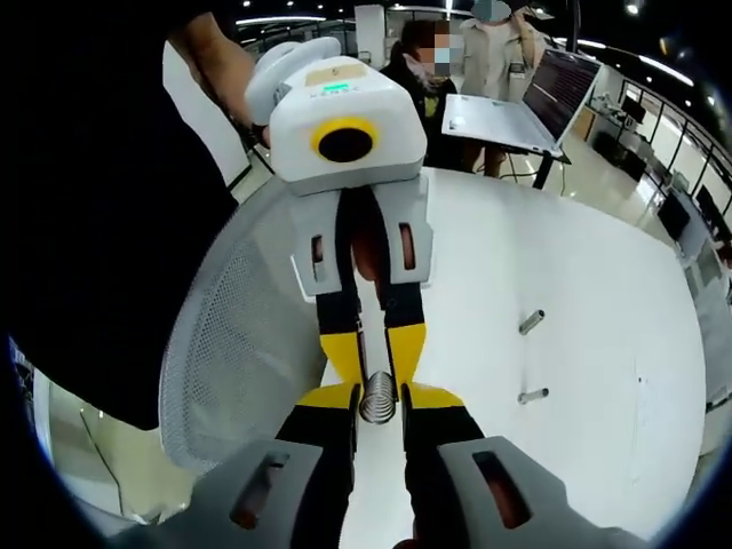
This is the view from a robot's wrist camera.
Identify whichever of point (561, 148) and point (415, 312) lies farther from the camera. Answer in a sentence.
Of the pair point (561, 148) and point (415, 312), the one farther out is point (561, 148).
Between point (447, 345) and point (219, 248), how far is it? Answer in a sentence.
The real-world distance between point (219, 248) and point (447, 345) is approximately 31.1 centimetres.
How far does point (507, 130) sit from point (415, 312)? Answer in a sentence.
The straight-line distance between point (415, 312) and point (507, 130) is 51.1 centimetres.
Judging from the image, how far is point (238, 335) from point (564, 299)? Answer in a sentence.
Point (238, 335) and point (564, 299) are 50.8 centimetres apart.
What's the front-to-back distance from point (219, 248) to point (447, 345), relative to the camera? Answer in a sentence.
In this image, point (447, 345) is behind point (219, 248) by roughly 8.1 centimetres.
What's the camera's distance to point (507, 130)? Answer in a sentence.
By my estimate, point (507, 130) is 39.8 centimetres from the camera.
